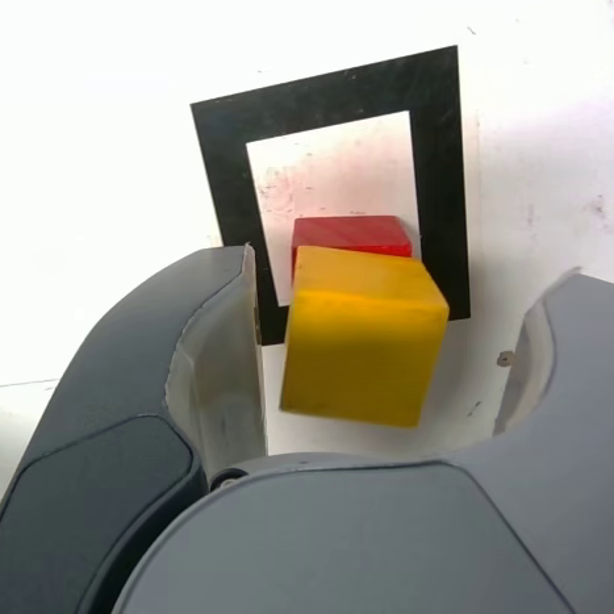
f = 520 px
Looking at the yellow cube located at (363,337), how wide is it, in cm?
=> 4.0
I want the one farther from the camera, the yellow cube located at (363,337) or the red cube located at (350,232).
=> red cube
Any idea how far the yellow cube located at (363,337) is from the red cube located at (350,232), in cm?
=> 6.1
